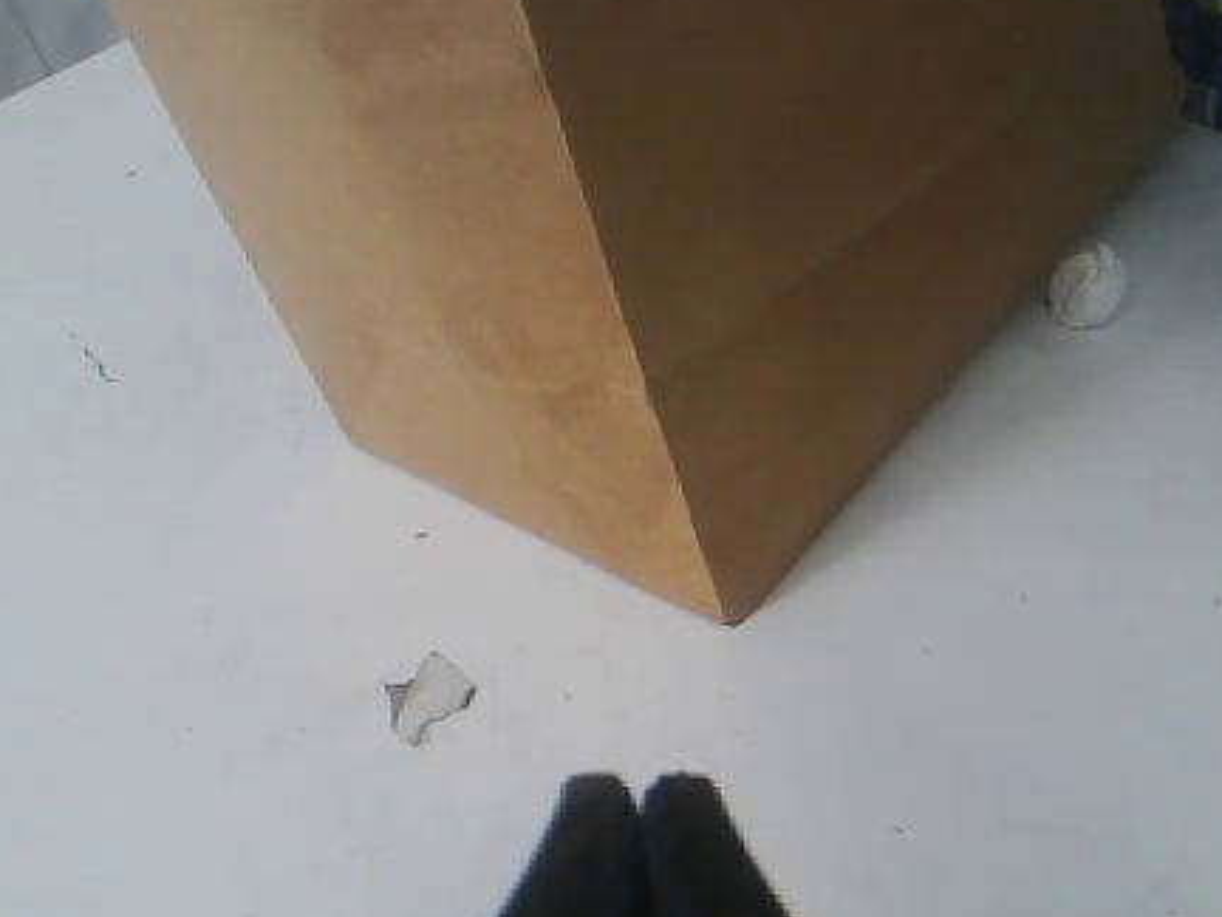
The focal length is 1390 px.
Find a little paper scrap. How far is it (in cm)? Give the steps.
Location: (431, 694)
Edge pixels: (390, 722), (460, 669)
Apparent size = sqrt((460 - 390)**2 + (722 - 669)**2) = 88 px
Physical size ~ 2.0 cm
Distance from the camera = focal length * physical size / apparent size = 1390 * 2.0 / 88 = 31.6 cm
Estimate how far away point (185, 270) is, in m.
0.50
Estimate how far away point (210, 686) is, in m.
0.34
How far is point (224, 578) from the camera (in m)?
0.37
